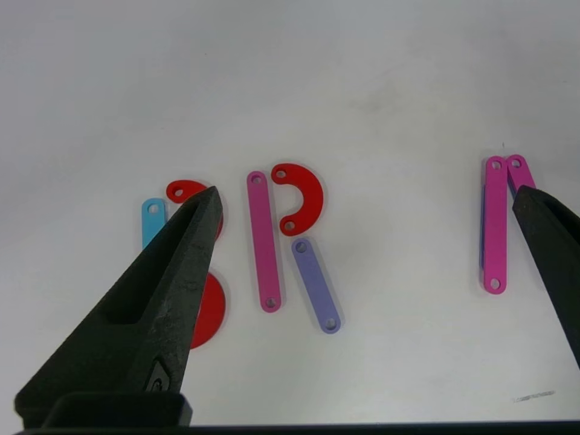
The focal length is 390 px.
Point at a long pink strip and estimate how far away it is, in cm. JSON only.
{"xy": [493, 263], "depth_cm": 34.9}
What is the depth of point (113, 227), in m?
0.353
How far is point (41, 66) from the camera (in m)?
0.393
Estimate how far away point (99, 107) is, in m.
0.383
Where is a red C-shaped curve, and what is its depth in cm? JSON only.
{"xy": [292, 174], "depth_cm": 36.9}
